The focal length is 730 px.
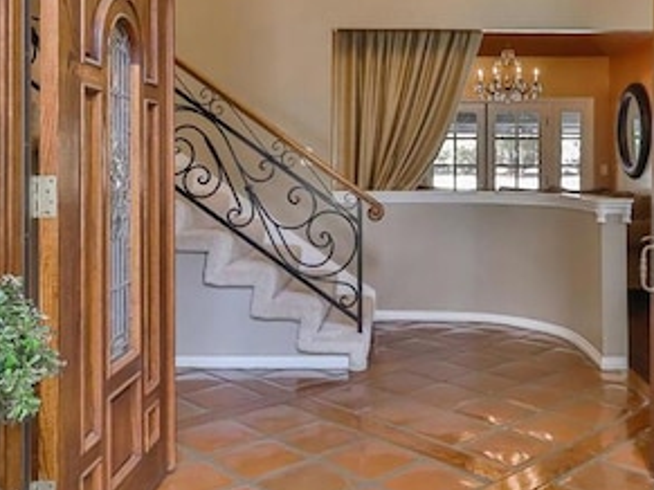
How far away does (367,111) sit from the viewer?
19.8 feet

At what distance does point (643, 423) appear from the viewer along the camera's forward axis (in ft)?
10.8

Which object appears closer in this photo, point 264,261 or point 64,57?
point 64,57

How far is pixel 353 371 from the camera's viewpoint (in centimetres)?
432

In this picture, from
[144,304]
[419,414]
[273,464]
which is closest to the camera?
[144,304]

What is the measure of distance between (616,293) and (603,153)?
4.68 m

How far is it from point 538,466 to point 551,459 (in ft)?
0.32

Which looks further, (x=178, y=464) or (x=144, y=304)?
(x=178, y=464)

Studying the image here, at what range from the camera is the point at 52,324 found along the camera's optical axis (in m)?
1.82

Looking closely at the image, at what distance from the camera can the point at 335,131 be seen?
599 cm

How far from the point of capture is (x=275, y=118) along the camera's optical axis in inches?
225

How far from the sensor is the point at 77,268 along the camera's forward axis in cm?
197

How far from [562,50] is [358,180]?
334cm

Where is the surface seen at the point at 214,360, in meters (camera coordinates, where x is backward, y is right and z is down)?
(-4.49, -0.65, 0.68)

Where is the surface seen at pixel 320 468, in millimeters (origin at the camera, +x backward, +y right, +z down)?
(-2972, -15, 873)

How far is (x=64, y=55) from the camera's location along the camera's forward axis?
1842 millimetres

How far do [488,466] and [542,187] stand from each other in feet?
19.4

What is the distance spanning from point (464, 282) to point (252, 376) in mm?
1980

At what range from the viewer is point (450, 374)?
13.9 ft

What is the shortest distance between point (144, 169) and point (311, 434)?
58.1 inches

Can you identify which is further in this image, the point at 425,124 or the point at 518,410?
the point at 425,124

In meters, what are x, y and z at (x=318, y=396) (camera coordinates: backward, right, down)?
(-3.89, -0.03, 0.78)

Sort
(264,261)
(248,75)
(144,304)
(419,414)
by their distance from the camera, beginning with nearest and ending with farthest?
1. (144,304)
2. (419,414)
3. (264,261)
4. (248,75)
